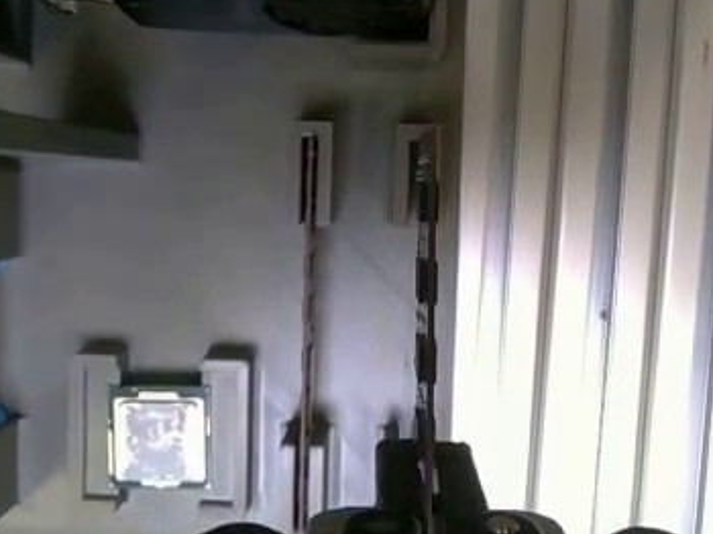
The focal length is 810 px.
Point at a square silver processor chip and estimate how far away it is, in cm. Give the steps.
Pixel: (155, 426)
Opposite edges: (159, 390), (159, 488)
Span in the image = 488 - 390 = 98 px
Real span: about 3.5 cm
Distance = focal length * real span / span in the image = 810 * 3.5 / 98 = 28.9 cm
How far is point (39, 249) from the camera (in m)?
0.294
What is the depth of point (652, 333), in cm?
29.8
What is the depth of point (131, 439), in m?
0.286
